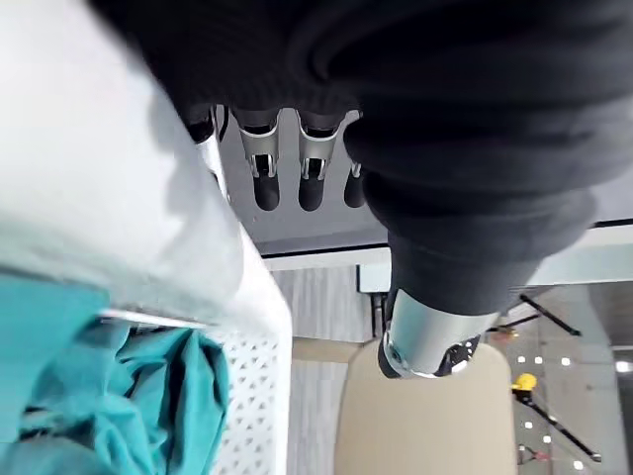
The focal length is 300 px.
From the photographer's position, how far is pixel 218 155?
137mm

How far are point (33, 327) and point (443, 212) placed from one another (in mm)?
101

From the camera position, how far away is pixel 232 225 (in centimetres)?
10.8

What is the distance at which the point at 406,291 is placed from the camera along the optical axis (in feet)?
0.302

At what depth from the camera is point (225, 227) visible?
9.8 cm

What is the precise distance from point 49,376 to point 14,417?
0.015 metres

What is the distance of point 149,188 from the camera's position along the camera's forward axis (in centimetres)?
6.4

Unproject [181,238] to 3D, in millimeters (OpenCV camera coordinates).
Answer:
(-38, -2, 79)

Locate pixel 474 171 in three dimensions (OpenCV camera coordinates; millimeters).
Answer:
(24, -12, 48)

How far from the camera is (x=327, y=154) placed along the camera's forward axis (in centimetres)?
14.7

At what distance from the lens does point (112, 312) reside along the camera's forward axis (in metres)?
0.093

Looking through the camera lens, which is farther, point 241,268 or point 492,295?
point 241,268

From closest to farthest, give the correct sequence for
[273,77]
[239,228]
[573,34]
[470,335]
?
[573,34], [273,77], [470,335], [239,228]

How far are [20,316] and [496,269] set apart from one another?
0.110m

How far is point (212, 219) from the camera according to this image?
0.089 m

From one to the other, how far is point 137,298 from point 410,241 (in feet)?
0.263

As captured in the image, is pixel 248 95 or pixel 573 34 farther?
pixel 248 95

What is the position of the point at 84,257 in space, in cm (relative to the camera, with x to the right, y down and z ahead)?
(-5.2, 0.2, 6.5)

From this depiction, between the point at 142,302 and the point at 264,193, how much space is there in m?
0.098

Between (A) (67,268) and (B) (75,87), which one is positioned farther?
(A) (67,268)

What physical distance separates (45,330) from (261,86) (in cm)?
8.2

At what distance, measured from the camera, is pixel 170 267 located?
0.079 m

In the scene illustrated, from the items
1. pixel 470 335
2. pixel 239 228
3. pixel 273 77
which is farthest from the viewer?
pixel 239 228
